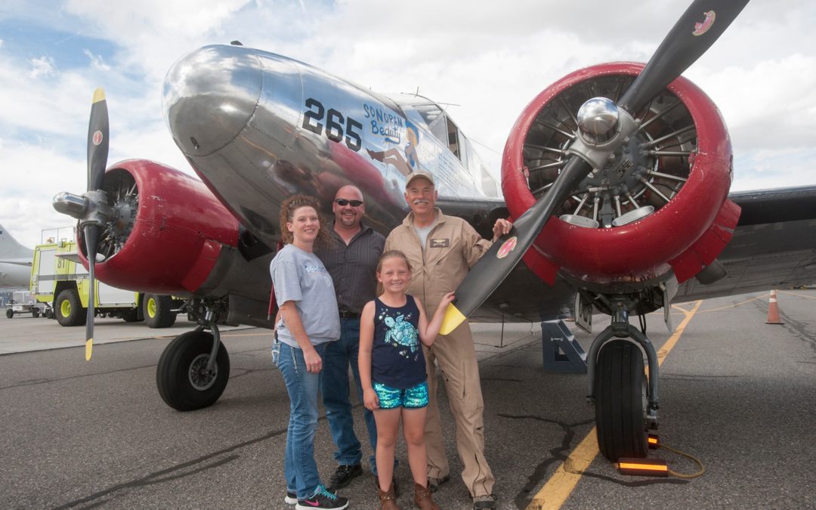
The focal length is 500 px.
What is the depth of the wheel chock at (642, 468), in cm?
298.6
